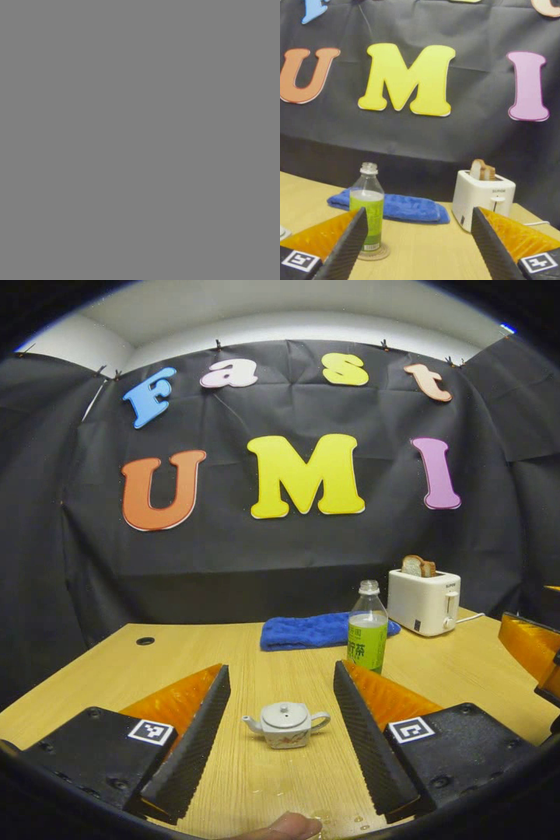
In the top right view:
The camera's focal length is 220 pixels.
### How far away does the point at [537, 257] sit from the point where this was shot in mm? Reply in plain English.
The camera depth at the point at [537, 257] is 69 mm.

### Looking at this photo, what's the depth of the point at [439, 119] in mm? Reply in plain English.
The distance from the camera to the point at [439, 119] is 753 mm.

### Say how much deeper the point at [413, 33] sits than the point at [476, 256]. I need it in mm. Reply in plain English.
Along the optical axis, the point at [413, 33] lies beyond the point at [476, 256] by 401 mm.

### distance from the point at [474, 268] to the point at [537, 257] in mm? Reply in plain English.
The Euclidean distance from the point at [474, 268] to the point at [537, 257] measures 362 mm.

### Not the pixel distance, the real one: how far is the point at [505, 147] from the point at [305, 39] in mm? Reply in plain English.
The distance of the point at [505, 147] from the point at [305, 39] is about 1110 mm.

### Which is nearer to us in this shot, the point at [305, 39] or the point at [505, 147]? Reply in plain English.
Between the point at [305, 39] and the point at [505, 147], the lens is nearest to the point at [505, 147].

